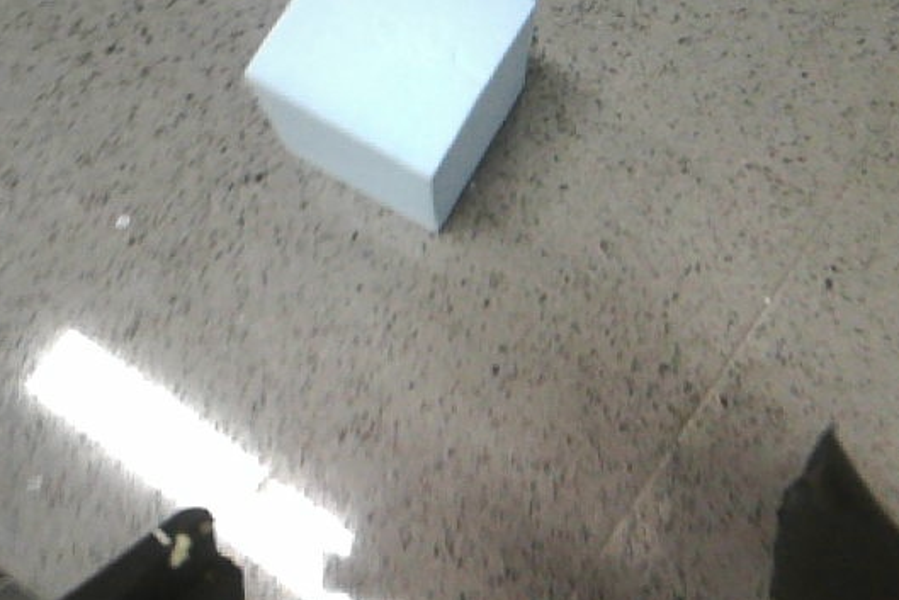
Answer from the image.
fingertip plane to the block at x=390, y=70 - 141 millimeters.
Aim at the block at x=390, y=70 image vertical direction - Up.
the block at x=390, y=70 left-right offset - Left 30 millimeters.
